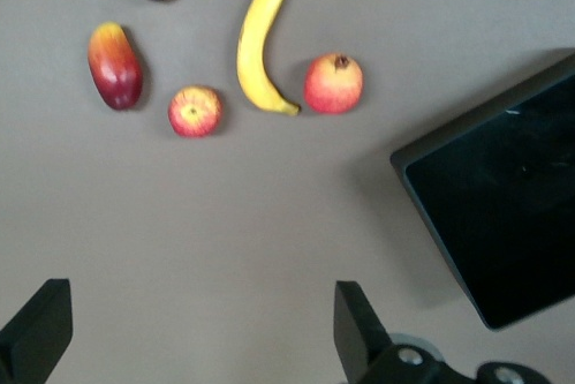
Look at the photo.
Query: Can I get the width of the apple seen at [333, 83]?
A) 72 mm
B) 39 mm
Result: A
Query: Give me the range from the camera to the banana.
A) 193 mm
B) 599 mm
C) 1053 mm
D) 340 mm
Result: B
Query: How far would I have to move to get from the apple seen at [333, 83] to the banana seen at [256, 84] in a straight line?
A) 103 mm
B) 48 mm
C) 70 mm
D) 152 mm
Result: A
